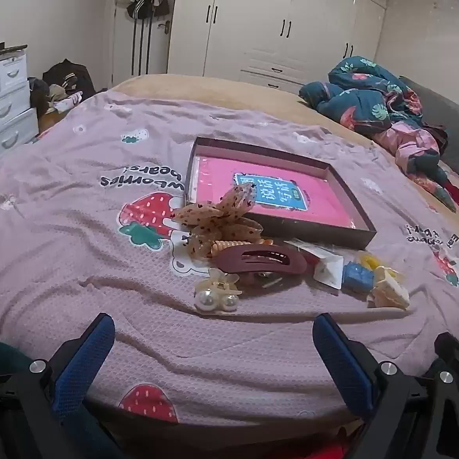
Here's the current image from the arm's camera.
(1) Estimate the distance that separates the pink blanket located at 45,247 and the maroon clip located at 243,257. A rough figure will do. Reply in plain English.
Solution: roughly 238 mm
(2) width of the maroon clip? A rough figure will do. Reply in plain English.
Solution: Looks like 31 mm.
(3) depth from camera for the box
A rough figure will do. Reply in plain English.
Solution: Roughly 407 mm from the viewpoint.
